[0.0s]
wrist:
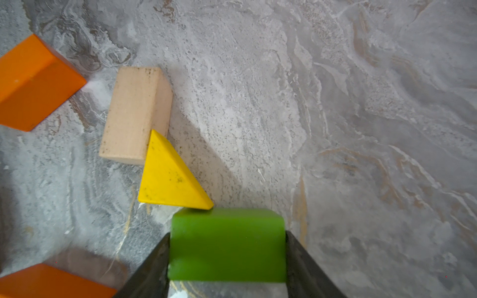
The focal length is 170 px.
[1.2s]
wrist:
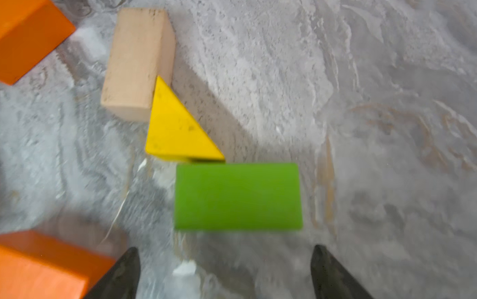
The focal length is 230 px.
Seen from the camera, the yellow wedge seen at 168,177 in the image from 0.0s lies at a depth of 97 millimetres.
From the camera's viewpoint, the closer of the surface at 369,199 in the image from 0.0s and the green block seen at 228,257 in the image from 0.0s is the green block seen at 228,257 in the image from 0.0s.
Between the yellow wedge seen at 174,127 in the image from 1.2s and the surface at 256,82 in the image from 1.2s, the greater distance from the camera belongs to the surface at 256,82 in the image from 1.2s.
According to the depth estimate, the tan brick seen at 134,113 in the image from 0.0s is 106 millimetres from the camera.
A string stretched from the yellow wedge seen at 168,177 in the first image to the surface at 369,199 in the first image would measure 140 millimetres.
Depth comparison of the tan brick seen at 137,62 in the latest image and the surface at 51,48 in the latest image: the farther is the surface at 51,48 in the latest image.
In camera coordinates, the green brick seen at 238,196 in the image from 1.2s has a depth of 111 millimetres.
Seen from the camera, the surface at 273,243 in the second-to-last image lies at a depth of 87 millimetres.
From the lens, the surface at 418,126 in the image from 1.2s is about 150 millimetres away.
